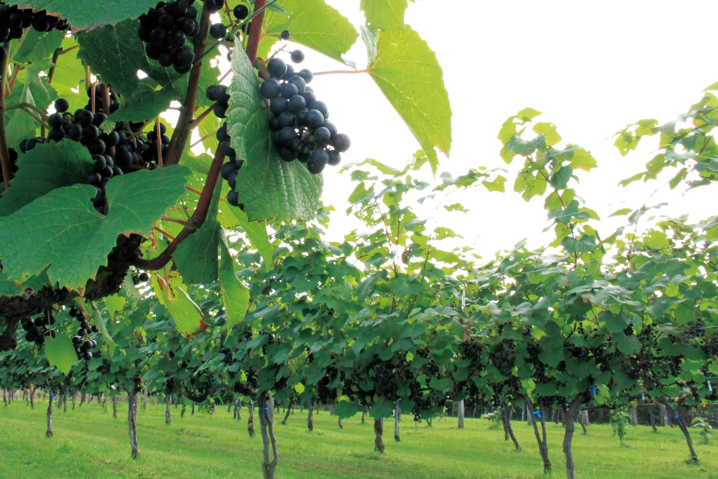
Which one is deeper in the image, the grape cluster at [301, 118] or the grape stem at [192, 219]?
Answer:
The grape stem
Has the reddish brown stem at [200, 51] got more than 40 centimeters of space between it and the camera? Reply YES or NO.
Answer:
YES
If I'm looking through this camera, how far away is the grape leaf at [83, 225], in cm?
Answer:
48.8 centimeters
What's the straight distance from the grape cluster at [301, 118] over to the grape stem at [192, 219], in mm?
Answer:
150 millimeters
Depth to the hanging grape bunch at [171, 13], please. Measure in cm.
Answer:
51.4 centimeters
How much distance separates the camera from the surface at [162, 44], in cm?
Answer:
51.4 centimeters
